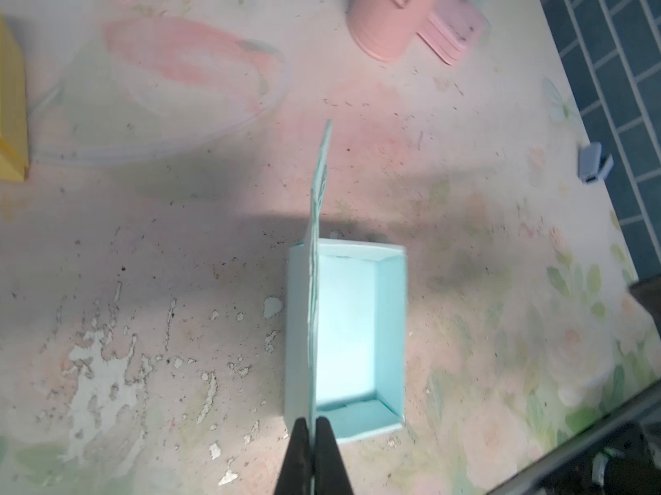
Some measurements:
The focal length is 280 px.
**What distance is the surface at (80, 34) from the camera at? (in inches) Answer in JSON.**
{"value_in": 10.6}

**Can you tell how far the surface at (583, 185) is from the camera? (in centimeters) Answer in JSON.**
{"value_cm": 52.2}

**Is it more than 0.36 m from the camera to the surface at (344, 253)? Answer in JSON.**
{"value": false}

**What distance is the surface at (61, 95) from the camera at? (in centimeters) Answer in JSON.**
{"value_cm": 24.8}

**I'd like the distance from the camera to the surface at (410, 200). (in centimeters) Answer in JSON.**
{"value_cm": 37.1}

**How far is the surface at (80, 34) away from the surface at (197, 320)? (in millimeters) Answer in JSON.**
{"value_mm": 285}

